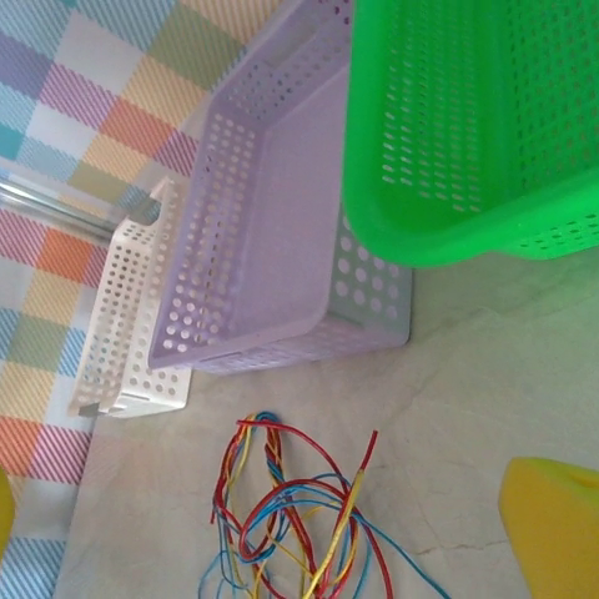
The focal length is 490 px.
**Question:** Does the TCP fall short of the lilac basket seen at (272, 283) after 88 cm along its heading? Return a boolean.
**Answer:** false

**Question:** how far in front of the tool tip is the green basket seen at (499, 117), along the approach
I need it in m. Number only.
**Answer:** 0.257

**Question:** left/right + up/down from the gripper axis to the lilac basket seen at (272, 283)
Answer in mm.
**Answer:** right by 22, then down by 124

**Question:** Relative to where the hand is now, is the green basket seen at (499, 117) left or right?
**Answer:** right

